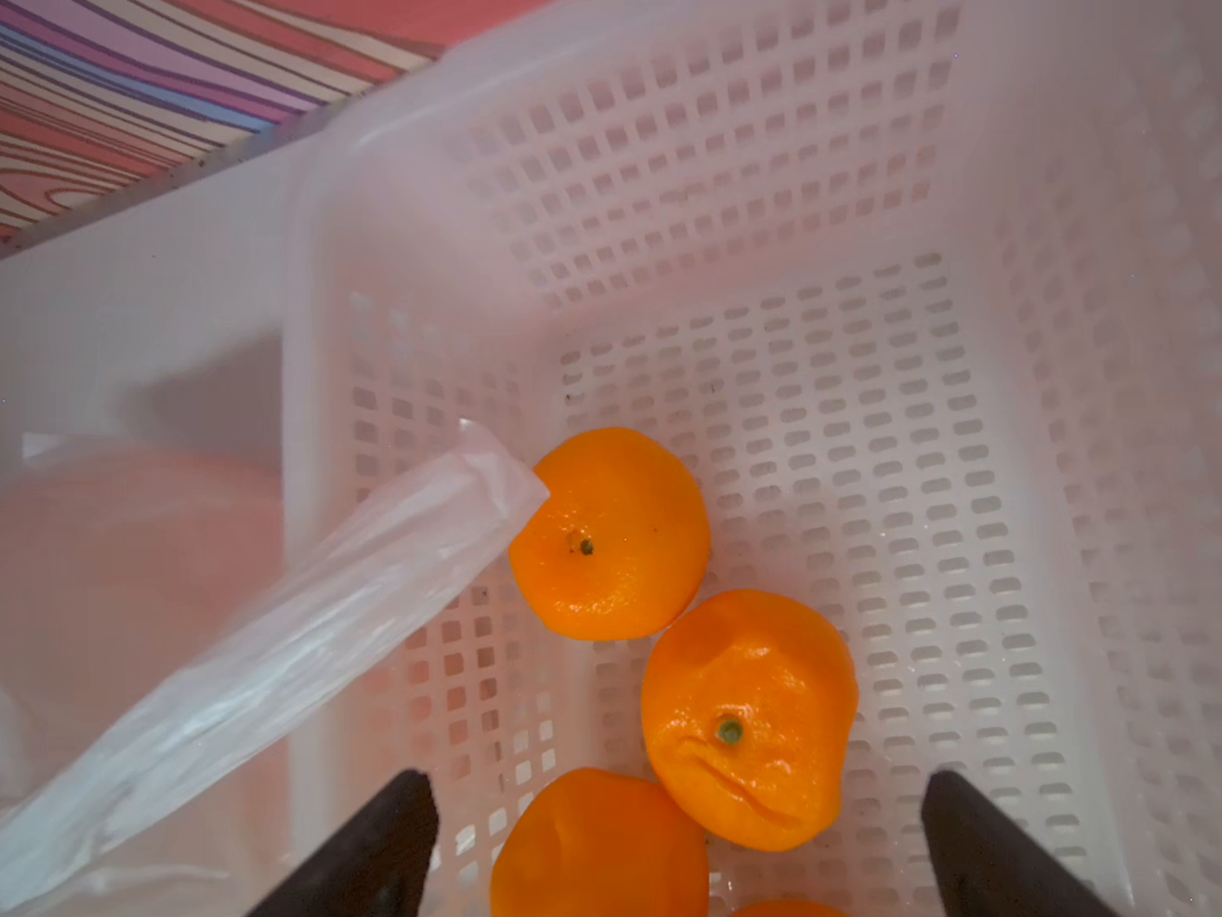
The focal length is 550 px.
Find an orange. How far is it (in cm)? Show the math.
Position in the image: (747, 686)
Opposite edges: (641, 700), (848, 736)
Size in pixels = sqrt((848 - 641)**2 + (736 - 700)**2) = 210 px
Real size ~ 6.6 cm
Depth = focal length * real size / size in pixels = 550 * 6.6 / 210 = 17.3 cm
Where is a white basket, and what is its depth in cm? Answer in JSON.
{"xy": [1004, 277], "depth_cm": 20.9}
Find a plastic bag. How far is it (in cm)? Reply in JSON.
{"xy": [443, 519], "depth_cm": 11.5}
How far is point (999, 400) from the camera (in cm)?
21.2
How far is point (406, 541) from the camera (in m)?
0.115
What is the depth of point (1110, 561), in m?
0.178
